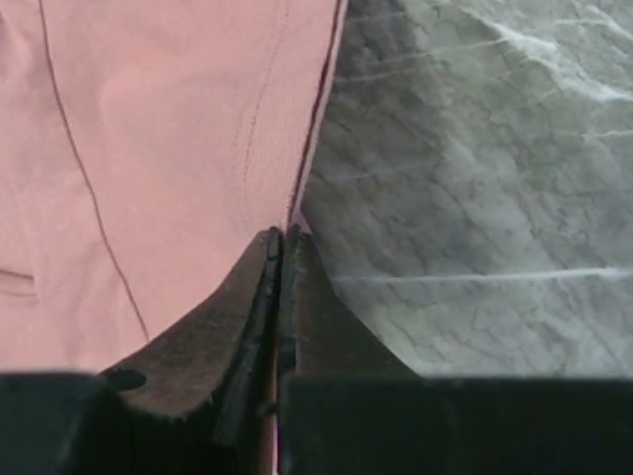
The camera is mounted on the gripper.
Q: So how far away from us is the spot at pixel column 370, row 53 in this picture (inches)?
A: 9.2
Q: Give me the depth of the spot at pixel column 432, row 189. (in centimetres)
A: 24.5
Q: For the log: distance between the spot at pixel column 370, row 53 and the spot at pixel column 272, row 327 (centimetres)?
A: 15.5
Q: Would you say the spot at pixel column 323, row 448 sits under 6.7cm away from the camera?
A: Yes
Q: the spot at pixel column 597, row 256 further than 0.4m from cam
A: No
